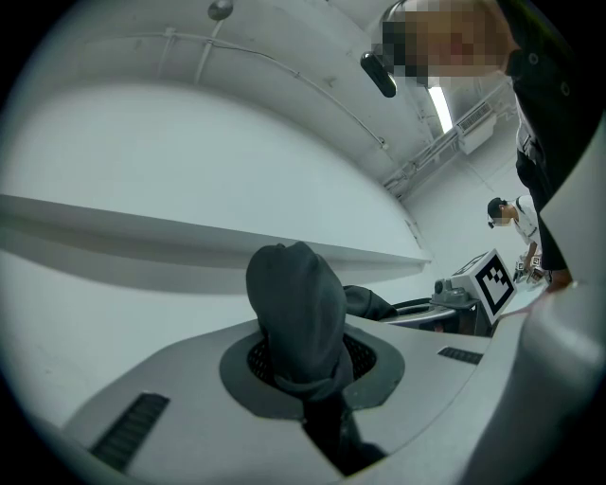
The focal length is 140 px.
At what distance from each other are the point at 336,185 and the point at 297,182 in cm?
40.1

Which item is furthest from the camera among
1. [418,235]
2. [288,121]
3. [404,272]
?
[418,235]

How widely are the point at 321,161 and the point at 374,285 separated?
102.0 cm

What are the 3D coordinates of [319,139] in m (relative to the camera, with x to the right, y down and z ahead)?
(0.180, -1.167, 1.430)

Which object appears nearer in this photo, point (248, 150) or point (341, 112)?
point (248, 150)

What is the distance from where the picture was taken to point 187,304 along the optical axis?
32.7 centimetres

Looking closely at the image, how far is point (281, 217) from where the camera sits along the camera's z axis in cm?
49.4

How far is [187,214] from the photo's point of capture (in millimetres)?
304

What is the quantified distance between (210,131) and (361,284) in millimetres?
1168

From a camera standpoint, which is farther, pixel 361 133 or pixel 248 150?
pixel 361 133

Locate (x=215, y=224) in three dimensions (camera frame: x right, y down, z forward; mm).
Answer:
(-232, -43, 339)

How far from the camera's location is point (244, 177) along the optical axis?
0.487m

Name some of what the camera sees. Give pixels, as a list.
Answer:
- dark fabric (295,313)

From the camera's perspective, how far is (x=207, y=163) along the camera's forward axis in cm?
41.7

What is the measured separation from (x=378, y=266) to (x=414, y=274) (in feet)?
3.281

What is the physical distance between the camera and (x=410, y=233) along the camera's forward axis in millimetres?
1824

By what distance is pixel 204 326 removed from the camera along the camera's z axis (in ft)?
1.077

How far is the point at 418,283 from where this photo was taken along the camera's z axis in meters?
1.517
